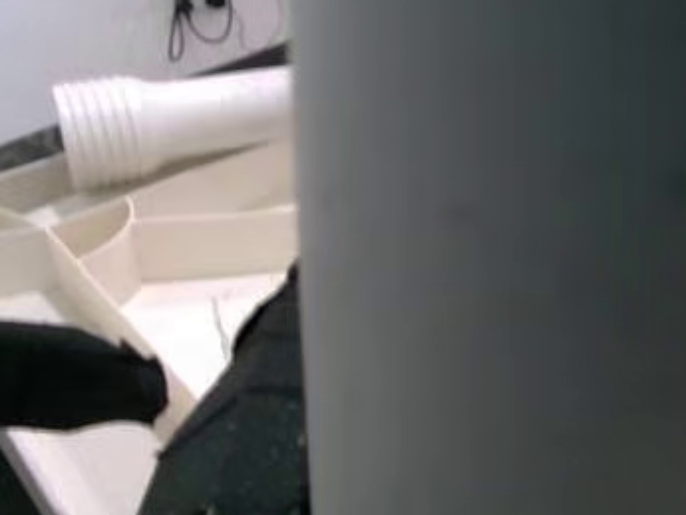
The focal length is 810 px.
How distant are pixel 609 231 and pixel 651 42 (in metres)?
0.01

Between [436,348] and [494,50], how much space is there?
21mm

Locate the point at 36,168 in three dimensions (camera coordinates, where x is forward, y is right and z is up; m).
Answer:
(0.444, -0.160, 0.048)

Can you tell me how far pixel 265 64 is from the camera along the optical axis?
565 mm

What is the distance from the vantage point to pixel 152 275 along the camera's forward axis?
40.3 centimetres

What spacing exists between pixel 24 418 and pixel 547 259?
20.8cm

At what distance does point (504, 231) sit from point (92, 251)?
36.8 centimetres

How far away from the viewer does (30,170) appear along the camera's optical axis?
1.454 ft

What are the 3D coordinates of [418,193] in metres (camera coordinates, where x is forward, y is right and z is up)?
(0.050, 0.005, 0.004)

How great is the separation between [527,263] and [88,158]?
17.04 inches

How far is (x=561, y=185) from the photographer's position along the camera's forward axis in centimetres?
4.3

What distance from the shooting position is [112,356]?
0.771ft

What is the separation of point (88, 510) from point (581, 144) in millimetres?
266

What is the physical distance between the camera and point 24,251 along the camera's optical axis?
384 mm

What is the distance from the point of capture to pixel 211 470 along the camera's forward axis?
0.221 feet

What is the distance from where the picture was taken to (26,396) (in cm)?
22.5

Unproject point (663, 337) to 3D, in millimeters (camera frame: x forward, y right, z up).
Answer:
(47, 19, -5)

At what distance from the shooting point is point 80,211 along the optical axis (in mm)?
431
